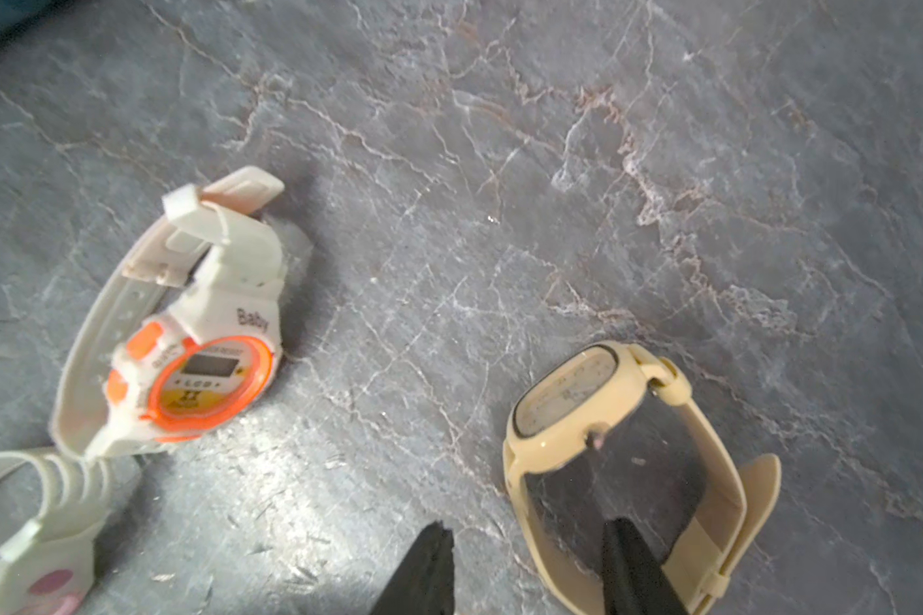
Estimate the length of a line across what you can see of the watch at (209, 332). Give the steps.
True span ≈ 4.5 cm
Edges: (107, 283), (276, 365)
Span in the image = √((276 - 107)² + (365 - 283)²) = 188 px
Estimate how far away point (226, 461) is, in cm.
12.0
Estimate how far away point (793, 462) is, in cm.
12.3
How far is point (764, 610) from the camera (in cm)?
12.3
